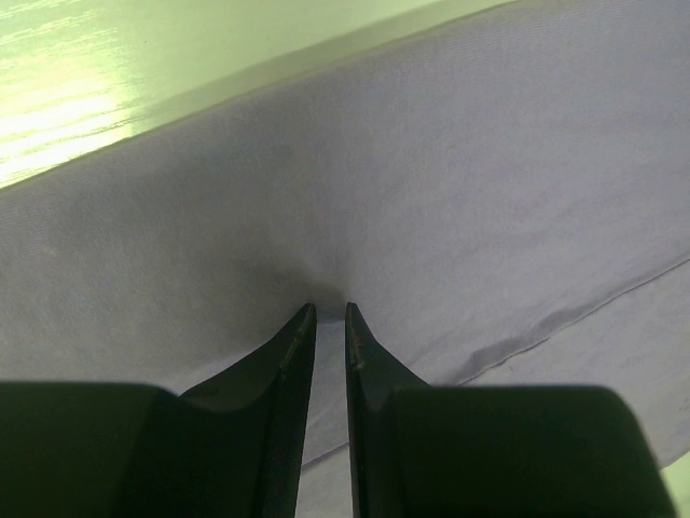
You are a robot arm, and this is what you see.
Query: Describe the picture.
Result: A dark two-fingered gripper is over a greyish-purple cloth with a fold or seam across it, spread on a shiny, pale greenish surface.
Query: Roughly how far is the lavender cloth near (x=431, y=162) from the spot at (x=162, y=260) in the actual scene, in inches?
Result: Roughly 3.6 inches.
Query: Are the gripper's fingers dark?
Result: Yes, the gripper's fingers are dark.
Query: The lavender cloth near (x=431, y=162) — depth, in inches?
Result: Roughly 5.6 inches.
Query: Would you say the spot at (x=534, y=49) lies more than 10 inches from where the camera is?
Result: No.
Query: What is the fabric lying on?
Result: The fabric is lying on a pale, shiny surface that looks like a tabletop.
